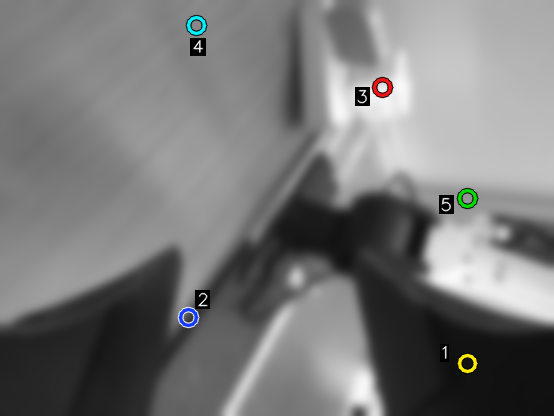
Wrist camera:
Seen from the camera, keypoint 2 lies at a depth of 12.0 inches.
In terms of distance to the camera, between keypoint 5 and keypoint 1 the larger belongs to keypoint 5.
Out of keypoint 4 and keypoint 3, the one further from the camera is keypoint 3.
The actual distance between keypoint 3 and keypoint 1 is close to 14.7 inches.
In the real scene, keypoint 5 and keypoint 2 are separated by 21.6 inches, point to point.
